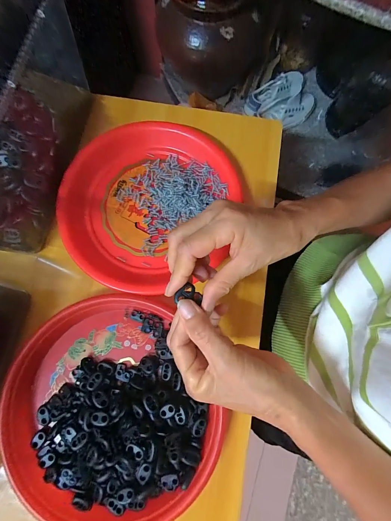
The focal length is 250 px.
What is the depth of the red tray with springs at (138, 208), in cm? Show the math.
Endpoints: (204, 132), (84, 272)
Physical span ≈ 24.2 cm
Span in pixels = √((204 − 84)² + (272 − 132)²) = 184 px
Distance = focal length × physical span / span in pixels = 250 × 24.2 / 184 = 32.9 cm
